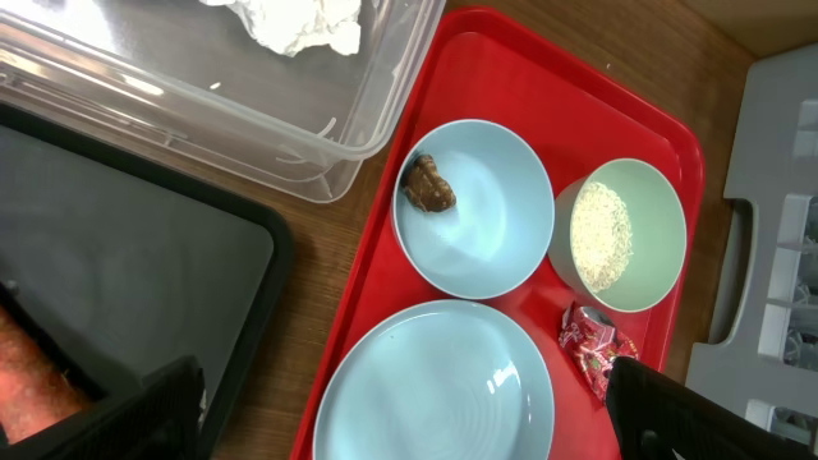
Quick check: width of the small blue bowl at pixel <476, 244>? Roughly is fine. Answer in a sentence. In reality, the small blue bowl at pixel <476, 244> is 11 cm wide.
